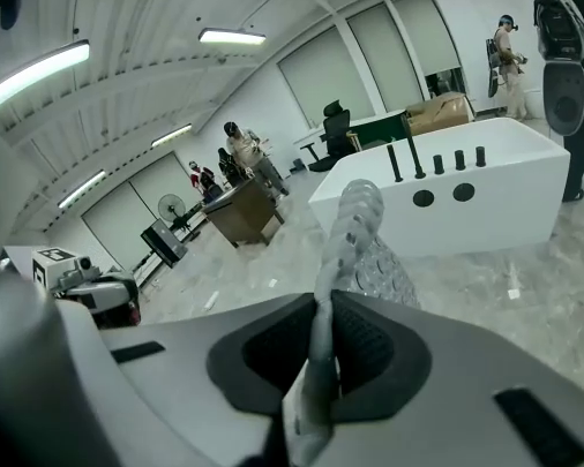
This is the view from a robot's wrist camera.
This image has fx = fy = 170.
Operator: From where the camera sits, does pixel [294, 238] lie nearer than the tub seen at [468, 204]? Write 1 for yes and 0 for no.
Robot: 0
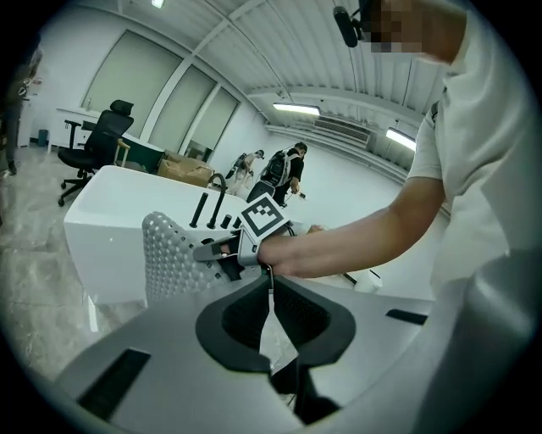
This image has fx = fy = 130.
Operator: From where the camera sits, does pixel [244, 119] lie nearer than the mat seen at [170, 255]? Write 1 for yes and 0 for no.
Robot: 0
